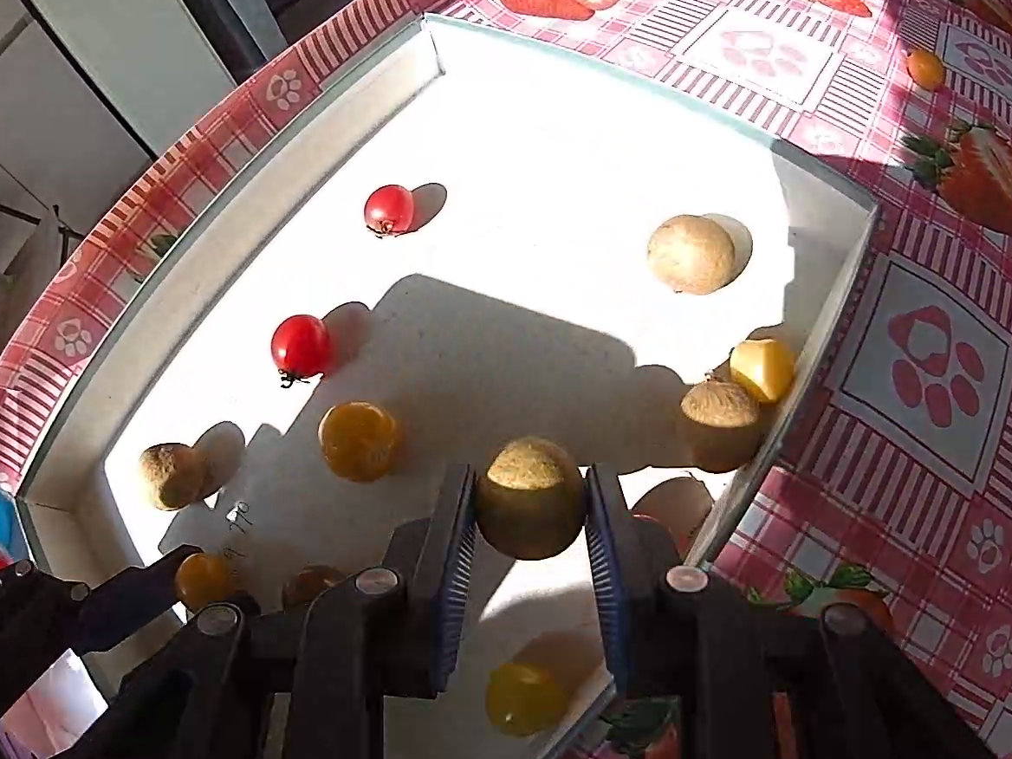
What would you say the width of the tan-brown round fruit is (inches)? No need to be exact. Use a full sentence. The tan-brown round fruit measures 1 inch across.
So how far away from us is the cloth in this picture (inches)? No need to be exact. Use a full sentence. The cloth appears at a camera distance of 6 inches.
